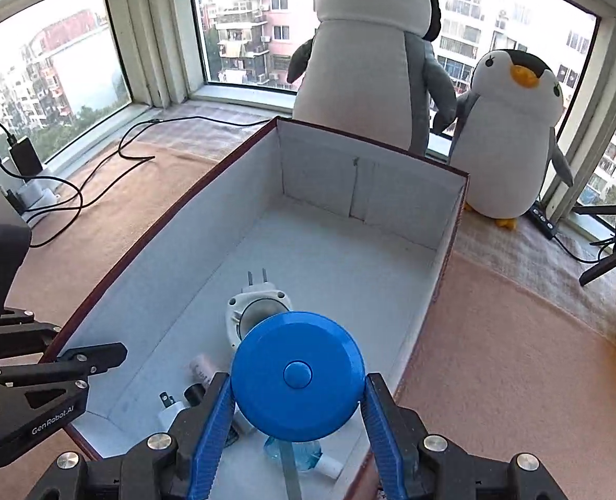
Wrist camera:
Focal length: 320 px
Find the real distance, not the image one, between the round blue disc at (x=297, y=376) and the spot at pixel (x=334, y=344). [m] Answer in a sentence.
I get 0.017 meters.
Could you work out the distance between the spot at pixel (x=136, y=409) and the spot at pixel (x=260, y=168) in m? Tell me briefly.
Roughly 0.247 meters in a straight line.
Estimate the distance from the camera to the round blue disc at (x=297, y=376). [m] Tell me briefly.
Looks like 0.104 meters.
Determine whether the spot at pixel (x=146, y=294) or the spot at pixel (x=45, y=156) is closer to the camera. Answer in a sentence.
The nearer one is the spot at pixel (x=146, y=294).
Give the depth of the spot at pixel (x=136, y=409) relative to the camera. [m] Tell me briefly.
0.213 meters.
